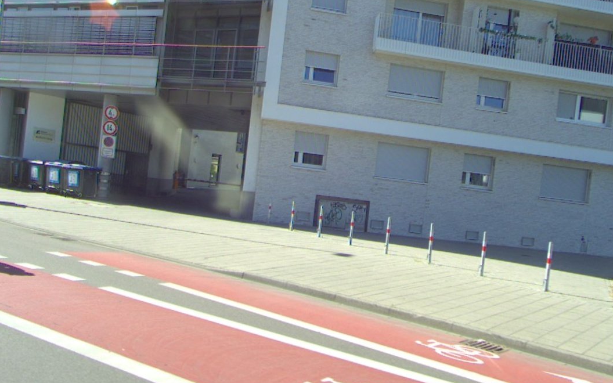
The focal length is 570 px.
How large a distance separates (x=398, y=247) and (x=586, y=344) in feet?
34.5

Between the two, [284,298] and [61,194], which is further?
[61,194]

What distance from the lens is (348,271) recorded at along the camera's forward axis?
11.6m

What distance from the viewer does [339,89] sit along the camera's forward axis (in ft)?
73.1

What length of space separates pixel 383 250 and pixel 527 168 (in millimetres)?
10736

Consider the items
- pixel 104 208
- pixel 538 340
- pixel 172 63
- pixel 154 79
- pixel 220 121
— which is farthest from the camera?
pixel 220 121

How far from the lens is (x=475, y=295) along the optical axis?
10.4 m

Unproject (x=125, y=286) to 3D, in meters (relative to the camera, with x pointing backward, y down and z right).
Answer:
(-8.19, 1.32, -2.61)

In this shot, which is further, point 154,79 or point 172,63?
point 172,63

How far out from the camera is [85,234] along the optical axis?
13879 mm

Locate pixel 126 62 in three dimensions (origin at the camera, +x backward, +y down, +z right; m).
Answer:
(-22.91, -4.97, -7.20)

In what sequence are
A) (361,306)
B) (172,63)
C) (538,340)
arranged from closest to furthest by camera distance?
(538,340) → (361,306) → (172,63)

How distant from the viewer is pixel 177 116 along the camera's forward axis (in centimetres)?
2982

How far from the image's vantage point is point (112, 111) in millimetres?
23856

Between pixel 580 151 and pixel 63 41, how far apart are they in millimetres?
22030

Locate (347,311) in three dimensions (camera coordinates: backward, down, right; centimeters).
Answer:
(-839, 171, 60)

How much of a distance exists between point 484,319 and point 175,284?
470cm

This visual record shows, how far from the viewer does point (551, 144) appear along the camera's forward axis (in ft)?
77.3

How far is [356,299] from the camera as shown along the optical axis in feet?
29.3

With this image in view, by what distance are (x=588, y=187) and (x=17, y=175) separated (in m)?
24.9

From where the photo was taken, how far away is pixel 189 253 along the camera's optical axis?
40.6 ft

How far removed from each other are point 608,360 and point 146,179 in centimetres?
2694

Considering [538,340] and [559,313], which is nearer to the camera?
[538,340]
